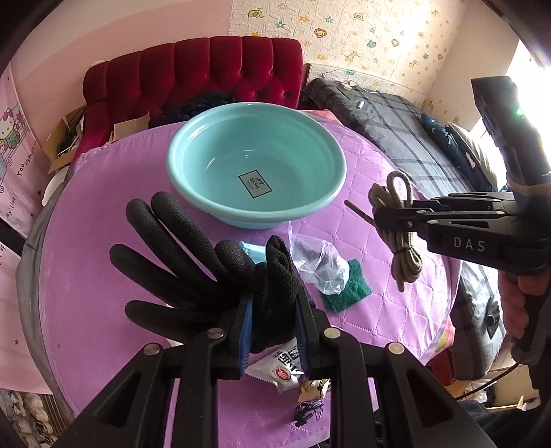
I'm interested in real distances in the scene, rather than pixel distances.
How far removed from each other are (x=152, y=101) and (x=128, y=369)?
1.19m

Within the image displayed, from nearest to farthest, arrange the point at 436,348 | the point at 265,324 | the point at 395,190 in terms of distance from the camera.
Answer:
the point at 265,324, the point at 395,190, the point at 436,348

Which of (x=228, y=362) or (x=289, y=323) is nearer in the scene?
(x=228, y=362)

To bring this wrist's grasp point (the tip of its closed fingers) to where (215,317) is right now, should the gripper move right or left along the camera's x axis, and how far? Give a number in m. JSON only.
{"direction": "left", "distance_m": 0.031}

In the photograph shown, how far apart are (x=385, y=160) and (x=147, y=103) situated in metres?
1.10

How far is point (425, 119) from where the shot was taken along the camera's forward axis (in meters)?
1.16

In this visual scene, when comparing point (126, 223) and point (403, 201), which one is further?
point (126, 223)

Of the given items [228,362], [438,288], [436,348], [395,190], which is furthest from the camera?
[438,288]

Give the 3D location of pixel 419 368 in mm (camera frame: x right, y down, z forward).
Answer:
(52, 45, 50)

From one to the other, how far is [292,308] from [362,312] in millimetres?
236

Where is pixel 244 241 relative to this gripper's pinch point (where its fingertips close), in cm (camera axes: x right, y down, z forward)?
(-4.1, -3.1, 19.1)

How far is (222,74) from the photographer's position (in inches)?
33.23

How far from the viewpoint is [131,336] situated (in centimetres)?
22.5

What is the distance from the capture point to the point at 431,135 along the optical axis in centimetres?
114.4

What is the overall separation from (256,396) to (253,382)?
0.02 meters

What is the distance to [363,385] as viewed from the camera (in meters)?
0.05

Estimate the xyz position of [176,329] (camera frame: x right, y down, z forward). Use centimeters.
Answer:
(-5.4, 5.2, 10.4)

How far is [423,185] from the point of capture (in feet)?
2.63

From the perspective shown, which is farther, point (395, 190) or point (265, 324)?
point (395, 190)

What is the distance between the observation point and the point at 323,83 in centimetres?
110.4

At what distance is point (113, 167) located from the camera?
342 millimetres

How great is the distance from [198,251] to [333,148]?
29.6 centimetres

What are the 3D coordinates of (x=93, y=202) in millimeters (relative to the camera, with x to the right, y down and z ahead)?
(-347, -71, 299)

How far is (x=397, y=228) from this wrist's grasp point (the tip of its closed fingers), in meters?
0.11

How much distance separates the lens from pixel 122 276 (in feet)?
0.85

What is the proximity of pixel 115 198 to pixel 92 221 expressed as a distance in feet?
0.21

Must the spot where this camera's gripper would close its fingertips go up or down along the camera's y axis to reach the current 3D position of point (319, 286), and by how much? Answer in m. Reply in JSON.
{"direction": "down", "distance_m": 0.027}
